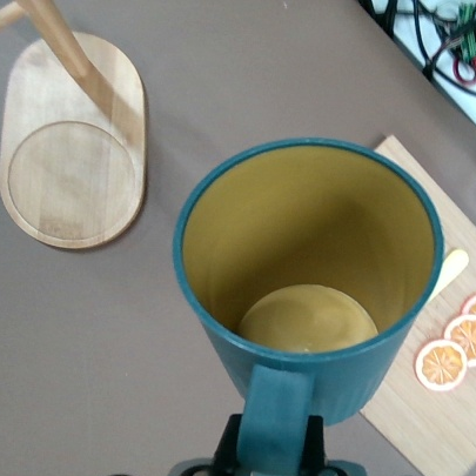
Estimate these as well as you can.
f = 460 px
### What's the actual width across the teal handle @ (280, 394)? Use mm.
Approx. 18 millimeters

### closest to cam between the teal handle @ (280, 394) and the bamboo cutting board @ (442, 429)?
The teal handle

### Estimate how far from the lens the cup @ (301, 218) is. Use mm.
Approx. 185 millimeters

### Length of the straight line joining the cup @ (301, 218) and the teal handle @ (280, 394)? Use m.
Approx. 0.083 meters

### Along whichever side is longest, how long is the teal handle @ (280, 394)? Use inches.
Approx. 1.1 inches

